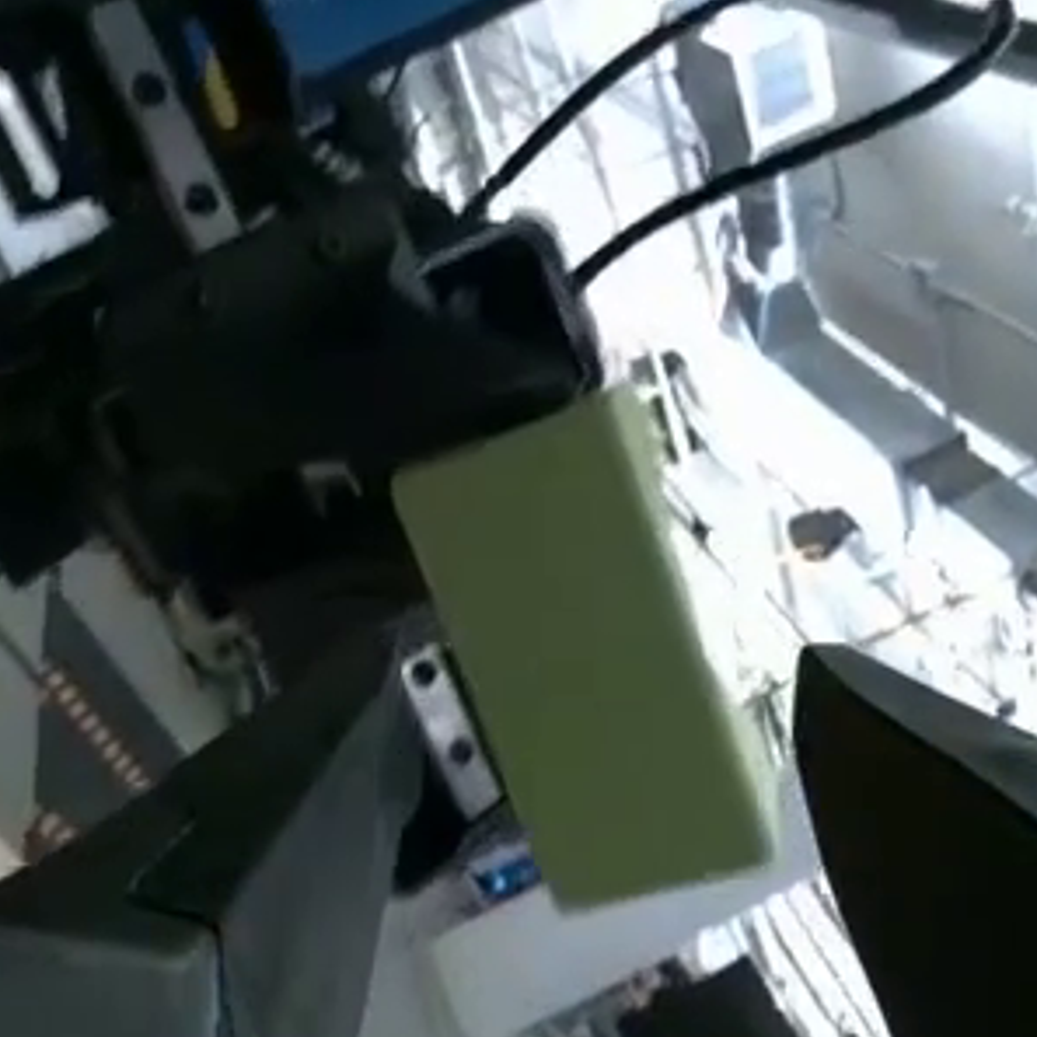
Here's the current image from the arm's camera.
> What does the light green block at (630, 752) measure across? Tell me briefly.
Somewhere near 3.0 centimeters.
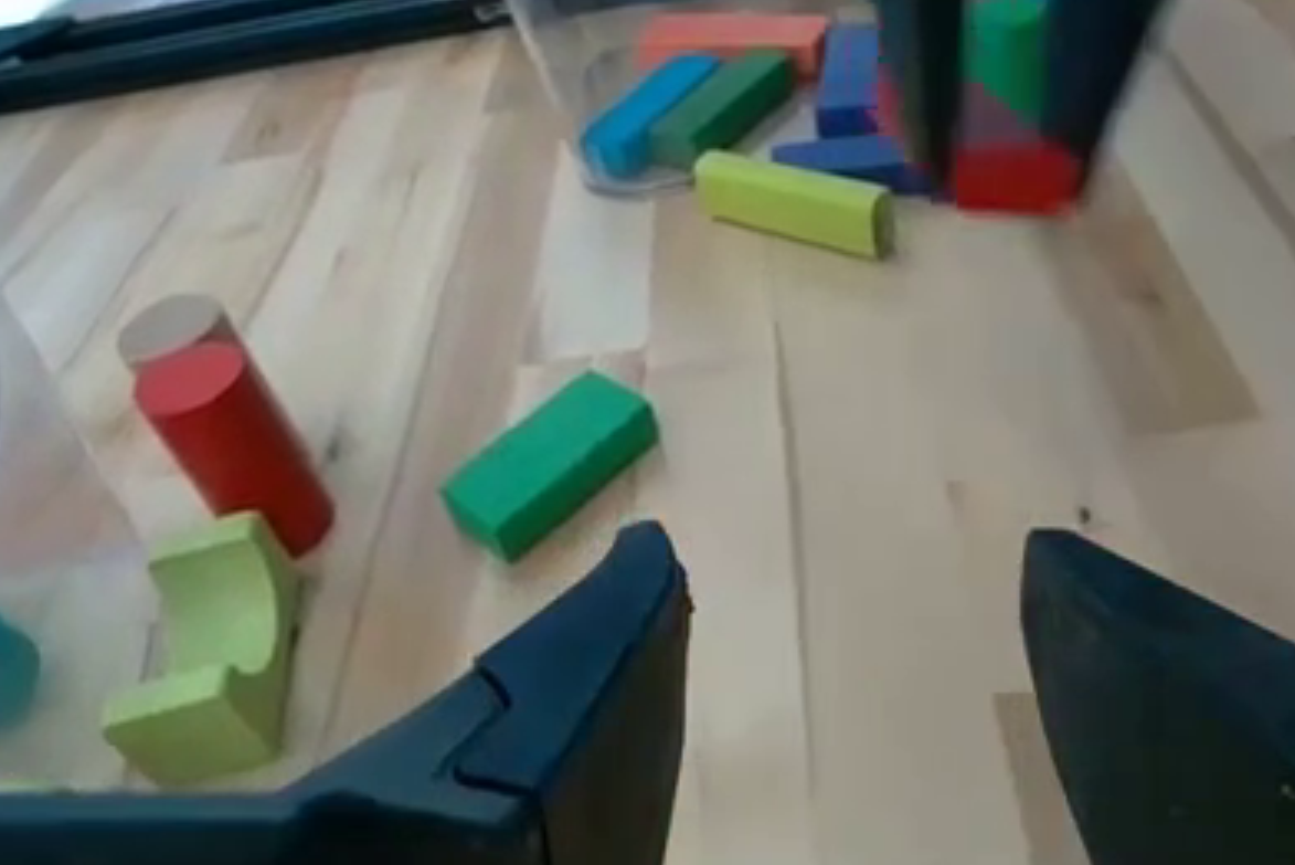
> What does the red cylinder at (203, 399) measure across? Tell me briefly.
Somewhere near 2.9 centimeters.
